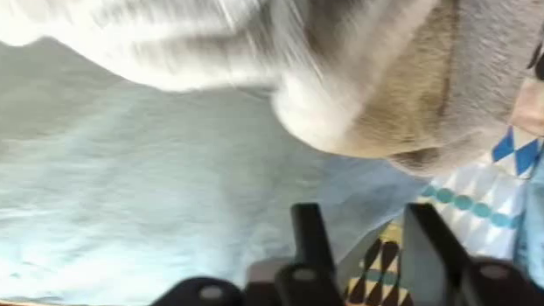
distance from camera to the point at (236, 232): 55.3 cm
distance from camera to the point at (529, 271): 67.7 cm
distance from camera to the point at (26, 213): 50.1 cm
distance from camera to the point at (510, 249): 68.1 cm
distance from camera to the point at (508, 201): 64.2 cm
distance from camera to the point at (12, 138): 45.8 cm
